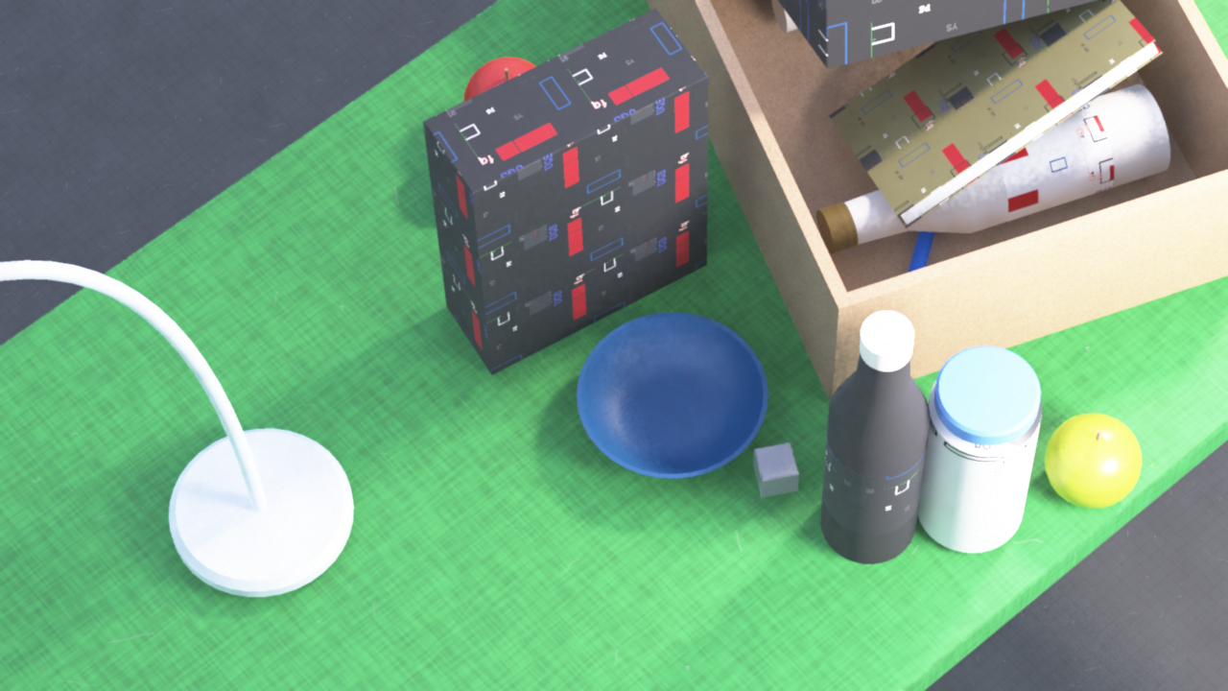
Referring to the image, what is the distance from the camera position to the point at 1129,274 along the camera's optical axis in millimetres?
2039

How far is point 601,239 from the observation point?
78.76 inches

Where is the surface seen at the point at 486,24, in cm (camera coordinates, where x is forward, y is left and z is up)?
(220.5, 8.8, 22.2)

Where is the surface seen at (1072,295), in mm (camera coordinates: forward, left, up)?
(2035, -292, 32)

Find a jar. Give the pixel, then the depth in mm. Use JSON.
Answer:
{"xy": [980, 448], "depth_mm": 1874}

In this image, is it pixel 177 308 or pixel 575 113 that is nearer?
pixel 575 113

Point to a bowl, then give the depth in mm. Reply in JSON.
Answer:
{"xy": [672, 394], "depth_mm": 2048}

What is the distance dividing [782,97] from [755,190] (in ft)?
0.404

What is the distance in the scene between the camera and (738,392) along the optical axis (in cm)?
204.1

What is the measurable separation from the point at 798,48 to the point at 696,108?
26.5cm

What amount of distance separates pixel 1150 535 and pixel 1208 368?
653 millimetres

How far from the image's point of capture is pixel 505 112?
190.7 cm

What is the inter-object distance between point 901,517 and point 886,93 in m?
0.324

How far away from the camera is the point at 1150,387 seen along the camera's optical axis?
204.8 centimetres

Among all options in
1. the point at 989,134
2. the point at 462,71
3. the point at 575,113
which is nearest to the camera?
the point at 575,113

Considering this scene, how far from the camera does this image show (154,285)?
2103 millimetres

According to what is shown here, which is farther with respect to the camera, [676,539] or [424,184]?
[424,184]

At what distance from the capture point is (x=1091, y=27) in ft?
6.736

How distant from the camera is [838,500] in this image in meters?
1.935
